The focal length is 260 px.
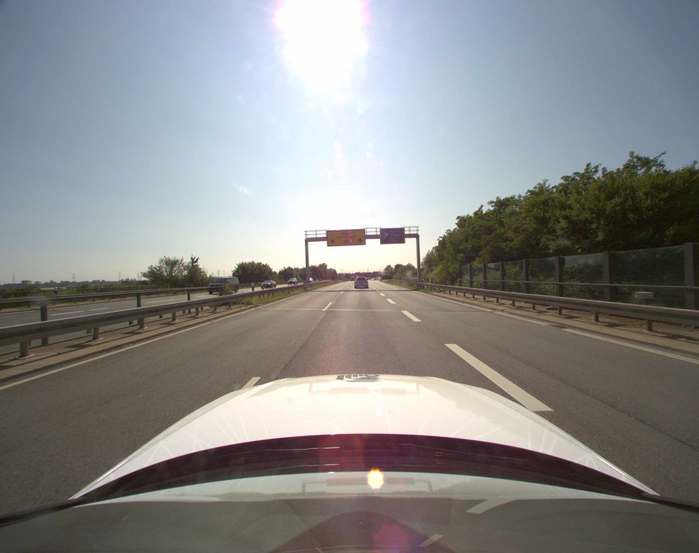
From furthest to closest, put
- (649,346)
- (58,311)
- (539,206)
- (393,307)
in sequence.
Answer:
(539,206) → (58,311) → (393,307) → (649,346)

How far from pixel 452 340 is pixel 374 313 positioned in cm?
510

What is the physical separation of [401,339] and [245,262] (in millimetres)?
56018

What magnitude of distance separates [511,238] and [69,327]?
1168 inches

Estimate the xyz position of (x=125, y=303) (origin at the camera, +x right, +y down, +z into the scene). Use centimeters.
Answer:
(-1769, 217, 2022)

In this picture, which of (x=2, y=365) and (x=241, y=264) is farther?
(x=241, y=264)

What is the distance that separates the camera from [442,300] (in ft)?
53.8

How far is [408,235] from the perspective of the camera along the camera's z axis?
3562 centimetres

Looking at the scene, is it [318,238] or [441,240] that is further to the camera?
[441,240]

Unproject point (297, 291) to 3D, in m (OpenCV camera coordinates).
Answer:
(-5.44, 1.56, 24.87)

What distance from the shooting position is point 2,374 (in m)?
4.10

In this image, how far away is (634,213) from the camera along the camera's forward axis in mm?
15890

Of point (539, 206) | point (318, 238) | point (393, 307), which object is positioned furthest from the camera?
point (318, 238)

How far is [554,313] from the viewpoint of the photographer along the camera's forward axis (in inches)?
367

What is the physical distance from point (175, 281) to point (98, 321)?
113 ft

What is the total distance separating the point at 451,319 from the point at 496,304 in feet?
15.0

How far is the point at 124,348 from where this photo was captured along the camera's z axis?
5.82 metres

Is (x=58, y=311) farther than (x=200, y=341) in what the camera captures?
Yes

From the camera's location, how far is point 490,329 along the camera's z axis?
7285 millimetres

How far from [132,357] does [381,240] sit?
31.9 m

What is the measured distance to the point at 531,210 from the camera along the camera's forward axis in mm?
24277

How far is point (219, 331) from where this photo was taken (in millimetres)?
7397

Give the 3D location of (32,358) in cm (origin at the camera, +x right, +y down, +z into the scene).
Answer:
(-599, 153, 486)
